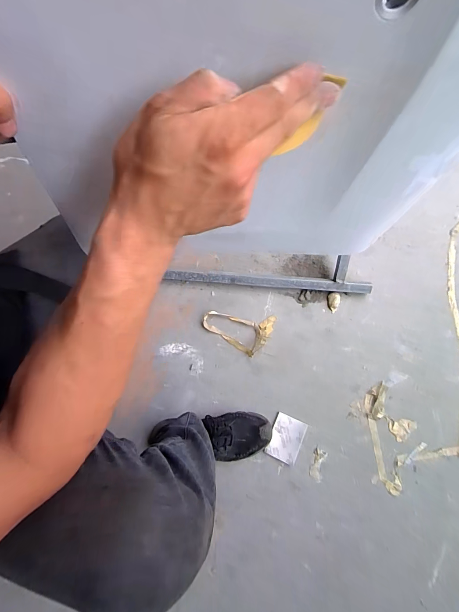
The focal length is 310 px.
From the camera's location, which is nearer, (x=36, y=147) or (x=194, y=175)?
(x=194, y=175)

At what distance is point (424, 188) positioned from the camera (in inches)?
13.73

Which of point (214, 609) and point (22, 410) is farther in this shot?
point (214, 609)

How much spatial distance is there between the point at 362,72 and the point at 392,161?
10.3cm

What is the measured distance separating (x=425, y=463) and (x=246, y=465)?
1.372 feet

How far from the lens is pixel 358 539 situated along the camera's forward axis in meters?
0.68

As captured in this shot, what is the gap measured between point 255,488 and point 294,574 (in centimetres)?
17.9

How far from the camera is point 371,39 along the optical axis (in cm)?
20.2

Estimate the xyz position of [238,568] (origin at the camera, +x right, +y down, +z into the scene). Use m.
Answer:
(0.021, 0.575, 0.679)

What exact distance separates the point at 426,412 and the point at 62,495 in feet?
2.59

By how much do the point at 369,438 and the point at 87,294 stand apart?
75.2 cm

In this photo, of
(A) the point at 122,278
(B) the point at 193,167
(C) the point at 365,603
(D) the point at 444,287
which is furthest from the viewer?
(D) the point at 444,287

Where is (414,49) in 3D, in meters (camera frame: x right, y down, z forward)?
(0.124, -0.171, 0.207)

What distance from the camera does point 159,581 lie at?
255 mm

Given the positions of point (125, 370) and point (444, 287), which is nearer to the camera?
point (125, 370)

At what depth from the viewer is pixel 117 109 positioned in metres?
0.25

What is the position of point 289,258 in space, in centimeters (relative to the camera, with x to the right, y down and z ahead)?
(16.8, -13.3, 86.5)

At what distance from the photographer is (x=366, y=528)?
686 millimetres

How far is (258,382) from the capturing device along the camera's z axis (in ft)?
2.58

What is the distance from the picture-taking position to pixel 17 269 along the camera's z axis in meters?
0.46

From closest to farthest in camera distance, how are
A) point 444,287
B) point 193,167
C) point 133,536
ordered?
1. point 193,167
2. point 133,536
3. point 444,287

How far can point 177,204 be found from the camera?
21.6cm

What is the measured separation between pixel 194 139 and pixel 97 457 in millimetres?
320
